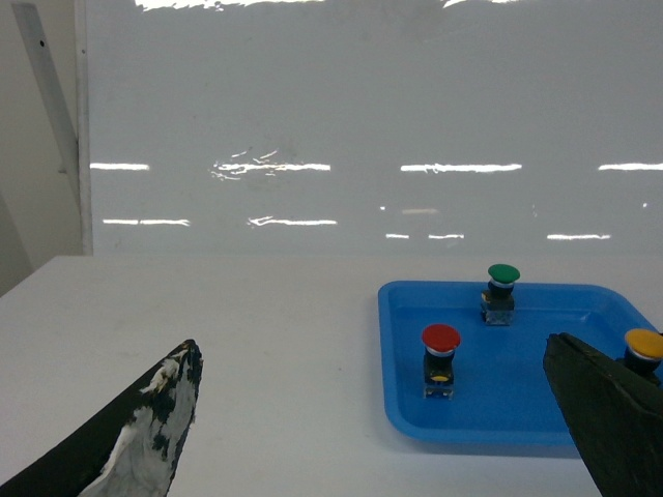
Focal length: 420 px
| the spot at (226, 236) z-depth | 74.0 cm |
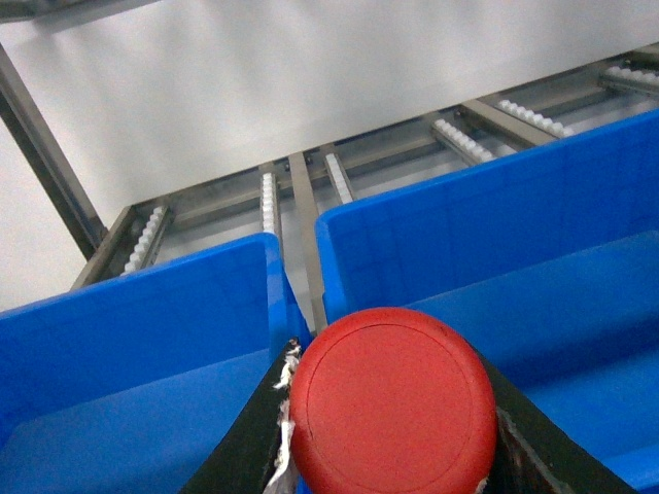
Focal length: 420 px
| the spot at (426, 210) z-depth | 45.3 cm |
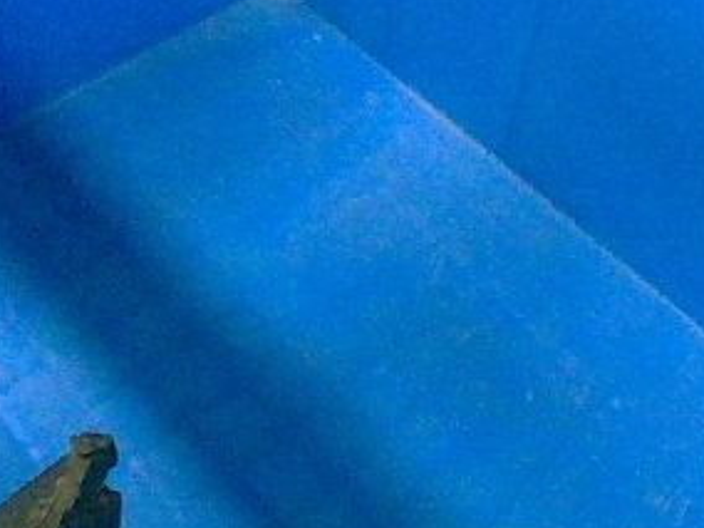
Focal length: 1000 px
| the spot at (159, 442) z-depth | 31.3 cm |
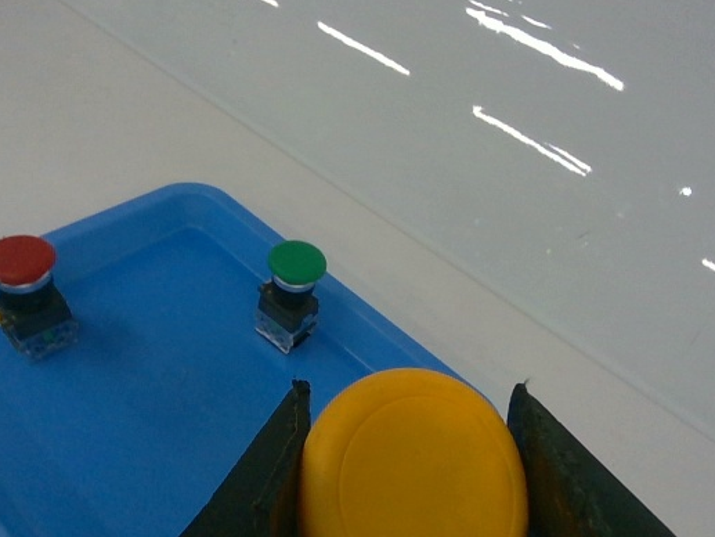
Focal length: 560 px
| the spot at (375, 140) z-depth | 55.0 cm |
